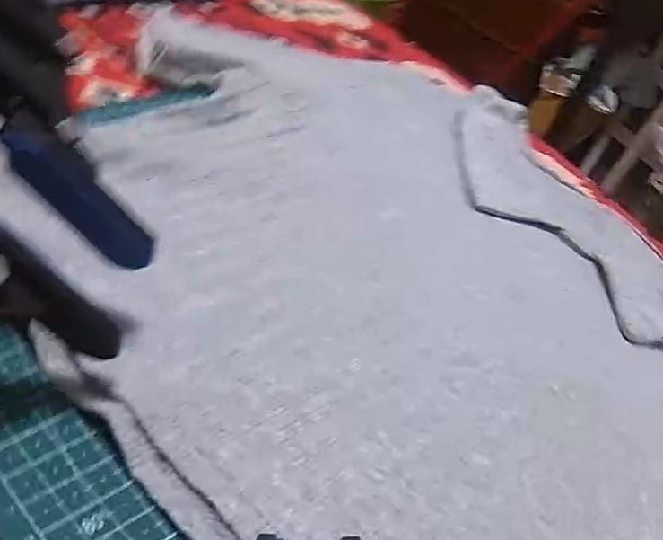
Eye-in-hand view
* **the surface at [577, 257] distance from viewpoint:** 38.8 centimeters
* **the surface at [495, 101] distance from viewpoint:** 49.5 centimeters
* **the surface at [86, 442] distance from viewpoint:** 18.1 centimeters
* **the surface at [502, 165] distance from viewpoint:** 43.1 centimeters
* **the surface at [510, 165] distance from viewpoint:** 43.5 centimeters
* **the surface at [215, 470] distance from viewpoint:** 18.6 centimeters
